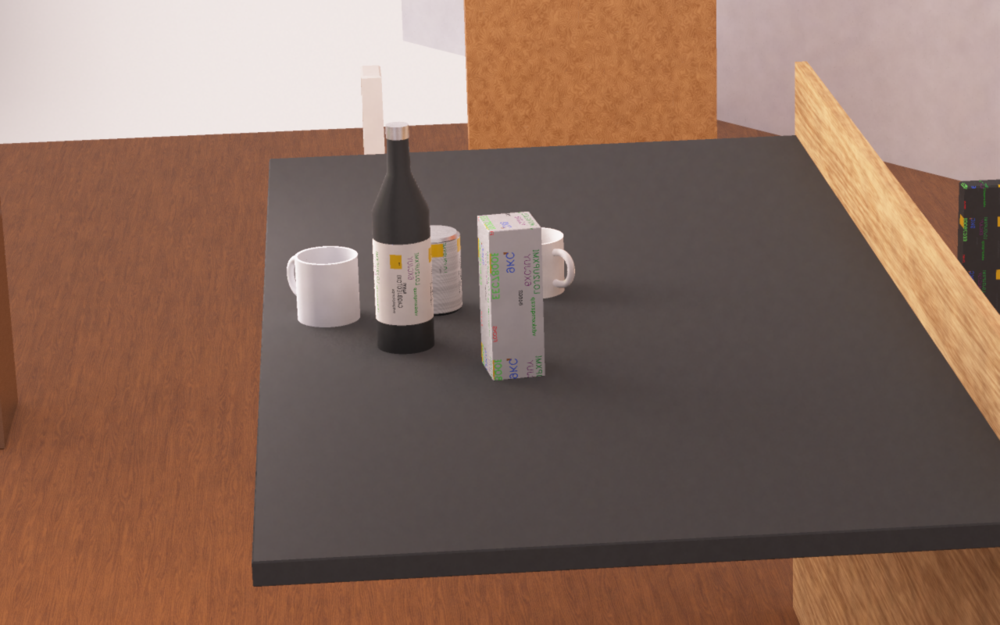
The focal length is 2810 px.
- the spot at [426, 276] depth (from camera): 3.68 meters
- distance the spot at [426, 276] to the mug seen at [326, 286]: 0.18 meters
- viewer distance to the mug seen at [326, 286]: 3.79 meters
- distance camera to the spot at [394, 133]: 3.62 meters
